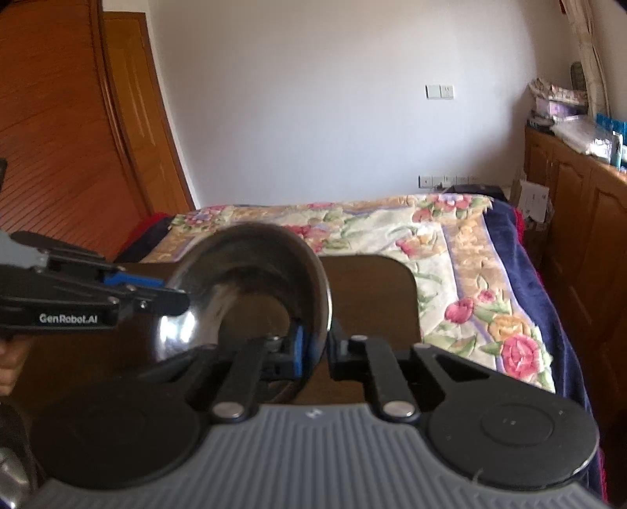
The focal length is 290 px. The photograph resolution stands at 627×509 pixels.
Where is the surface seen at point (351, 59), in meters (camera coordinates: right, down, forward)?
(0.205, -1.135, 1.372)

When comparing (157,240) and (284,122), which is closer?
(157,240)

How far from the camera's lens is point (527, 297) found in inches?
23.08

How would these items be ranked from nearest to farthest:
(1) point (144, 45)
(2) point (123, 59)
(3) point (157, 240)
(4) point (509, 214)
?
(4) point (509, 214), (3) point (157, 240), (2) point (123, 59), (1) point (144, 45)

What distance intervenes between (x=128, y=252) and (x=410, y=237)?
1.026 m

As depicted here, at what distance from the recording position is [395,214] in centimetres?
100.5

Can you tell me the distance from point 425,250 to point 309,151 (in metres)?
1.225

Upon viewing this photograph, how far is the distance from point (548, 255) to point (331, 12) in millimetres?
1812

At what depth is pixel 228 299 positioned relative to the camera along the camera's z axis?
17.8 centimetres

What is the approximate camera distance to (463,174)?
5.179 ft

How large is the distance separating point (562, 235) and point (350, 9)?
1650 mm

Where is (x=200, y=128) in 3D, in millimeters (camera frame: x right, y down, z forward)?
(-836, -937, 1840)

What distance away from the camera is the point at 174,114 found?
5.935 feet

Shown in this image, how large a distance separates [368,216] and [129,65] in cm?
182.3

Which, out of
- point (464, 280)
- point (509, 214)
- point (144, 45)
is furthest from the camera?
point (144, 45)

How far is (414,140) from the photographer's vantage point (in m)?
1.562

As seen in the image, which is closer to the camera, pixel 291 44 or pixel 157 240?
pixel 157 240

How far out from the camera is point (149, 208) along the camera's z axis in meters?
1.119

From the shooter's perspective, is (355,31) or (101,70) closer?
(101,70)

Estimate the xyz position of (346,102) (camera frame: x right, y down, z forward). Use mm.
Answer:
(179, -914, 1538)

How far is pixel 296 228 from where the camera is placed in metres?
1.061

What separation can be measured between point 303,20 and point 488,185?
151.6cm

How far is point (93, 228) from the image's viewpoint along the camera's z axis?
33.61 inches
